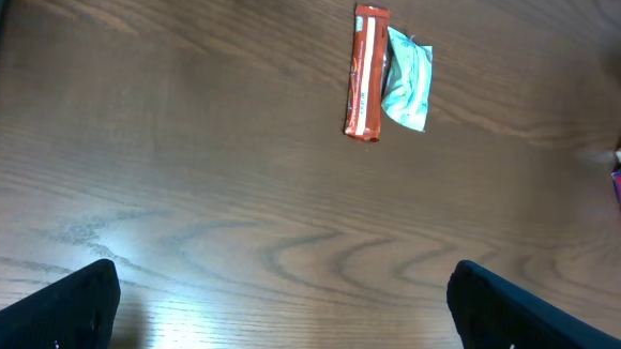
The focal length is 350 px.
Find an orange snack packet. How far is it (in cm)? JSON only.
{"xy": [372, 17], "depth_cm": 45.4}
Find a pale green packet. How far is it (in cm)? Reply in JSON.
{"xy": [408, 85], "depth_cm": 45.3}
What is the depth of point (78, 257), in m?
0.359
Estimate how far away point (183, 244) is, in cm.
39.2
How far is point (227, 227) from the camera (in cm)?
40.7
